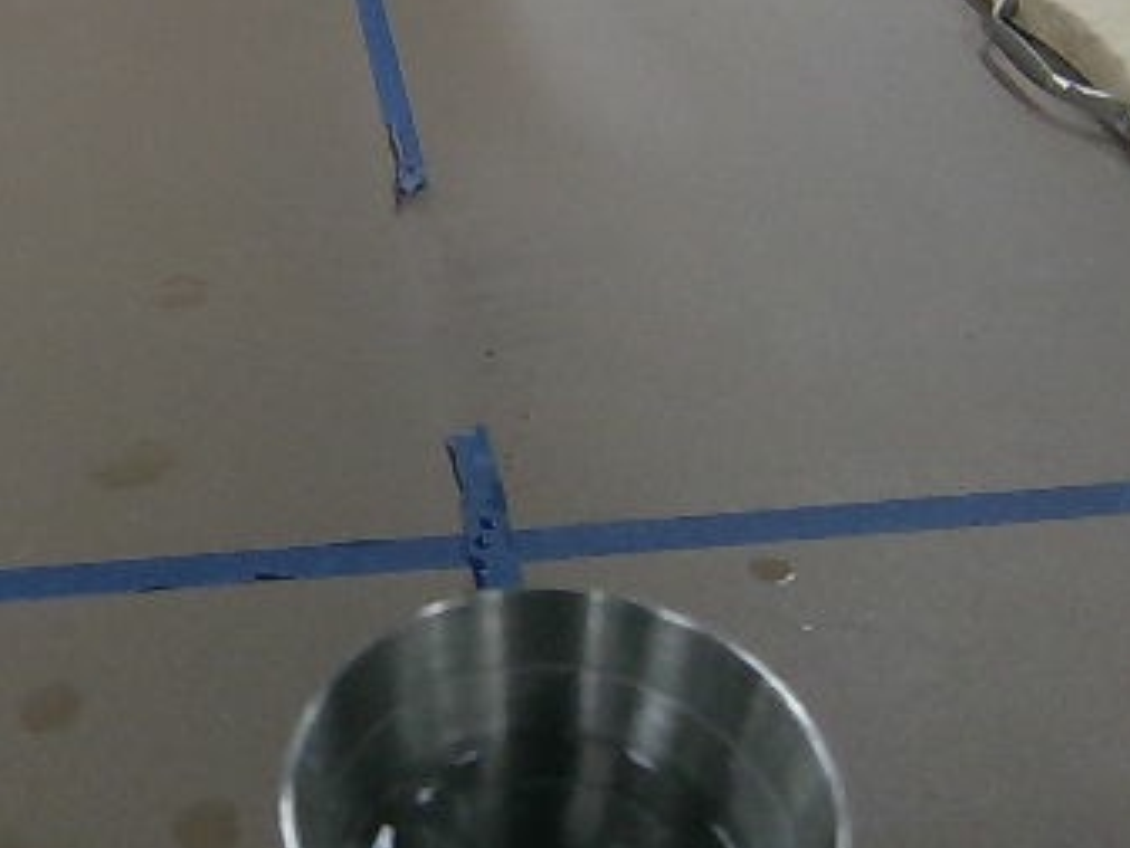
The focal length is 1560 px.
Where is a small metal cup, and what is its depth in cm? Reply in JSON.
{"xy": [558, 839], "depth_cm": 16.2}
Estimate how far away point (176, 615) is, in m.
0.313
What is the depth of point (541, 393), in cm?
37.8
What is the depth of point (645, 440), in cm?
36.3
